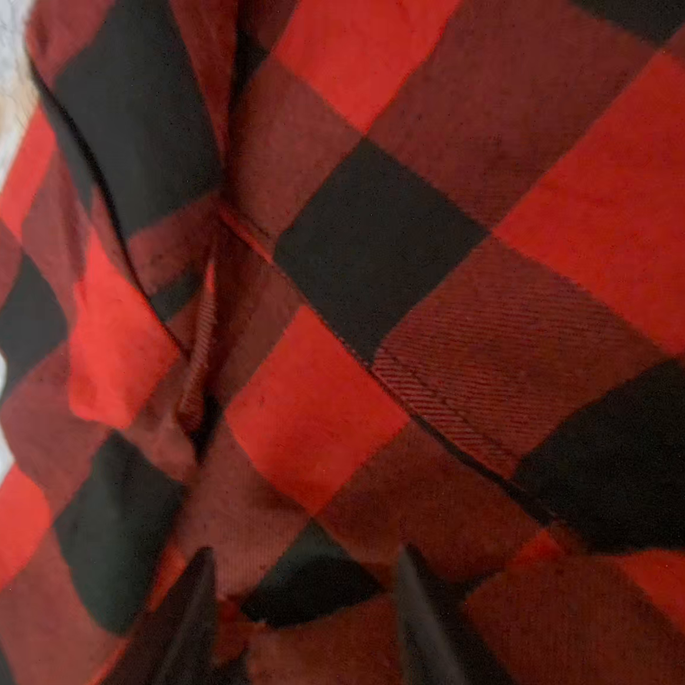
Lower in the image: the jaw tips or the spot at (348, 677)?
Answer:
The spot at (348, 677).
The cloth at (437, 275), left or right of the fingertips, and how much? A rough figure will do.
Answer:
32 millimetres to the right.
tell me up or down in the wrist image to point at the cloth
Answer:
Up.
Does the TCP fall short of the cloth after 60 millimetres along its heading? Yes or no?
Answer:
No.
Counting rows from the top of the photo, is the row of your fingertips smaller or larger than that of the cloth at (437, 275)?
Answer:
Larger.
